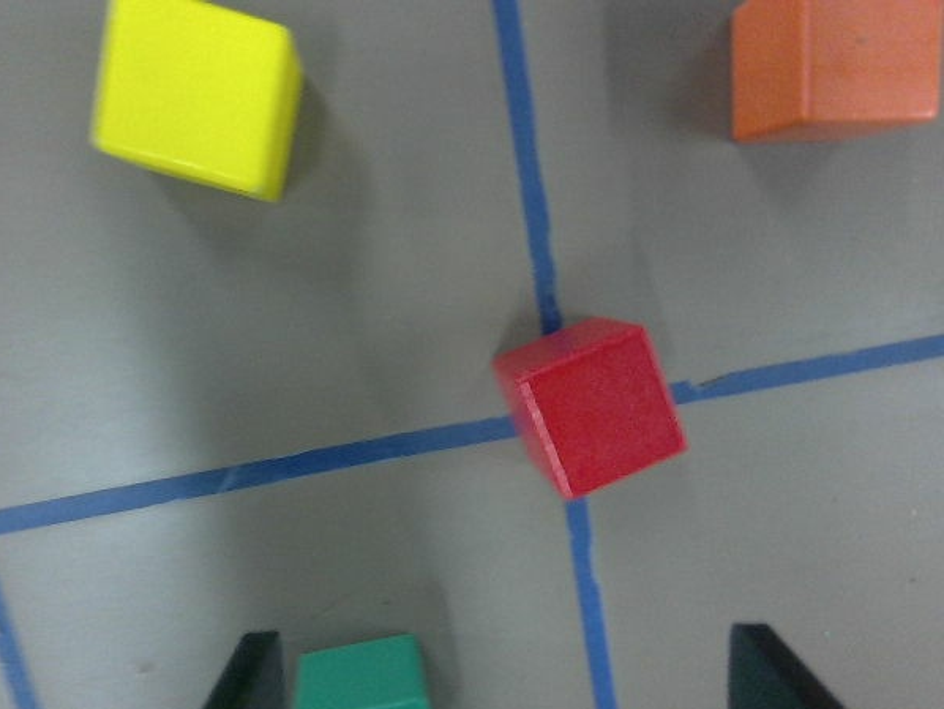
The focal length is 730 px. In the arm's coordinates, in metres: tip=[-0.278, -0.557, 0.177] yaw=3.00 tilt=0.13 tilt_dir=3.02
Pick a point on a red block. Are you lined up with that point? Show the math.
Red block: pixel (588, 393)
Where the gripper would land: (422, 464)
Gap right in the image ≈ 0.058 m
Gap up in the image ≈ 0.040 m
Image right, in the arm's axes = (cos(yaw), sin(yaw)) = (cos(3.00), sin(3.00)) = (-0.990, 0.141)
Image up, in the arm's axes = (-sin(yaw), cos(yaw)) = (-0.141, -0.990)
Move = gap right × image right + gap up × image up = 0.058 × (-0.990, 0.141) + 0.040 × (-0.141, -0.990) = (-0.063, -0.031) m
Target = tip + move = (-0.278, -0.557) + (-0.063, -0.031) = (-0.341, -0.588) m
Distance to move = √((-0.063)² + (-0.031)²) = 0.070 m
Lined up (within 0.02 m)? 0.070 ≥ 0.02, so no
